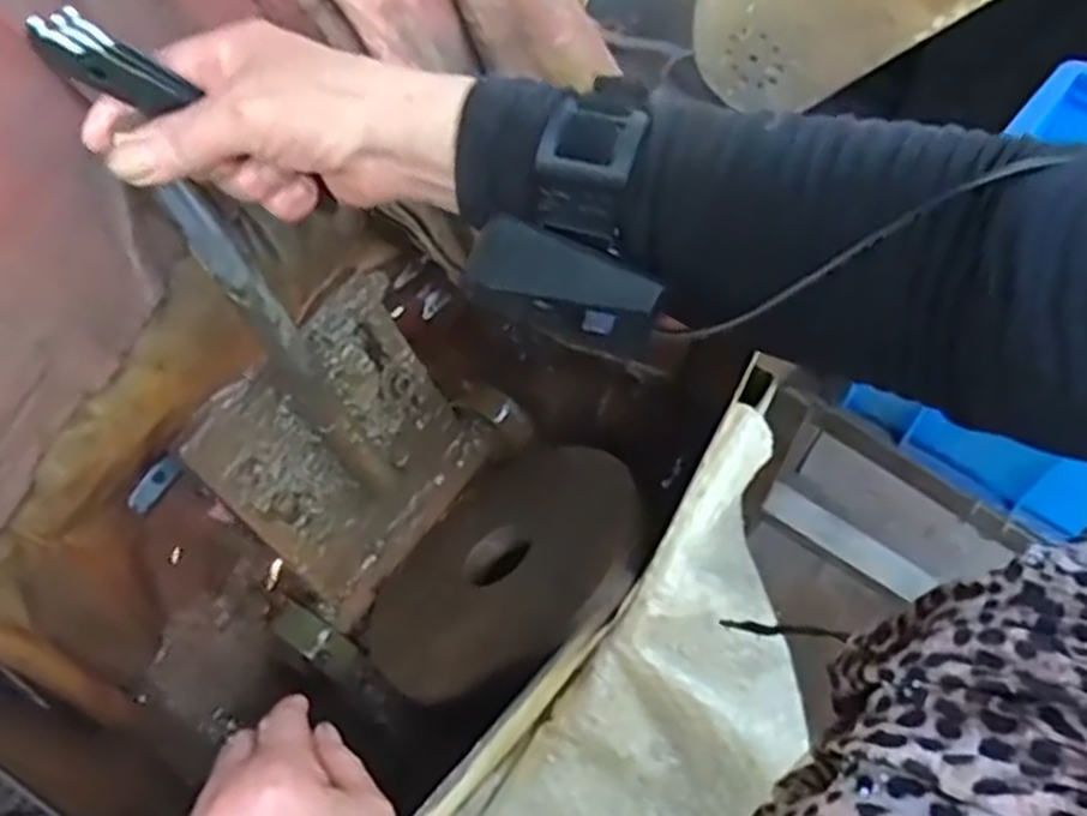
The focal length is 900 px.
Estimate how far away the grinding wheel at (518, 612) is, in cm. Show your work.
Edges: (395, 689), (622, 462)
Actual span ≈ 20.6 cm
Apparent span = √((622 - 395)² + (689 - 462)²) = 321 px
Distance from the camera = focal length × actual span / apparent span = 900 × 20.6 / 321 = 57.8 cm
